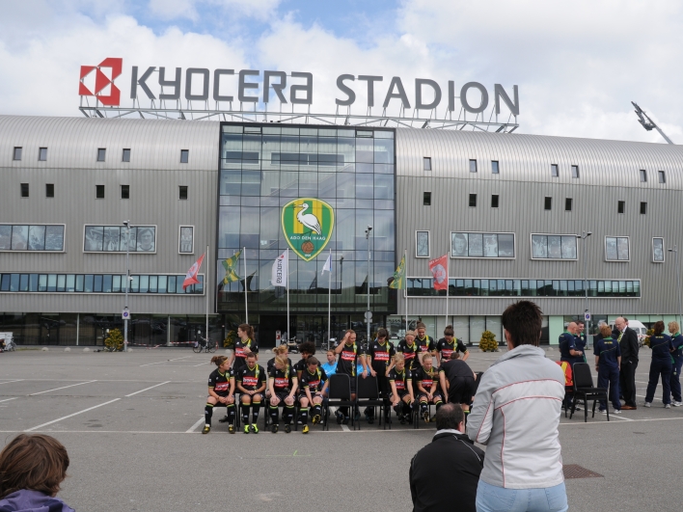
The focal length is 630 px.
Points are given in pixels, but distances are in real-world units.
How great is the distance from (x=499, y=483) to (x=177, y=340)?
4879 cm

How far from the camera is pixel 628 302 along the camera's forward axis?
5335 cm

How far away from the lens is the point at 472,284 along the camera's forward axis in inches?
2019

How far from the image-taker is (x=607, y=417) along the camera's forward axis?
12.6 m

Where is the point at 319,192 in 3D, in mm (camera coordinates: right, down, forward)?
(-1702, -4998, 49463)

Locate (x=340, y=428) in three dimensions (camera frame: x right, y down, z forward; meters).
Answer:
(-0.03, 3.34, 12.18)

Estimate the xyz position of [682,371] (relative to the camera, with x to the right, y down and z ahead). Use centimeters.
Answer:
(1382, 469, 2518)

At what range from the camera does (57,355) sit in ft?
127

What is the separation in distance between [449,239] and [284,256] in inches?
650

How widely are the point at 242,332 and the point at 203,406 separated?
3555mm

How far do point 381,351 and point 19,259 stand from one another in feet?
143

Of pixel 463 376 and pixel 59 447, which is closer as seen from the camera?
pixel 59 447

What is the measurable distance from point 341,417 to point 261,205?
3726 centimetres

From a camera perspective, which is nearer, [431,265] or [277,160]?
[431,265]

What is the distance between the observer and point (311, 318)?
4979 cm

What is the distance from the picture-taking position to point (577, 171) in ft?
172

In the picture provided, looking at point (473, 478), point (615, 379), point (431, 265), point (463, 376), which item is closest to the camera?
point (473, 478)

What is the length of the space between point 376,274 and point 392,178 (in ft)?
25.4

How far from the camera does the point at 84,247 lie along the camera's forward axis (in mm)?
48654

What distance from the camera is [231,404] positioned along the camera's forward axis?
11.6m

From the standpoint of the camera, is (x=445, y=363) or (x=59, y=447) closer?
(x=59, y=447)

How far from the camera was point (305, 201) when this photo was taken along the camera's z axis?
49272mm

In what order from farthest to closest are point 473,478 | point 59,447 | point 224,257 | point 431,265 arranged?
1. point 224,257
2. point 431,265
3. point 473,478
4. point 59,447
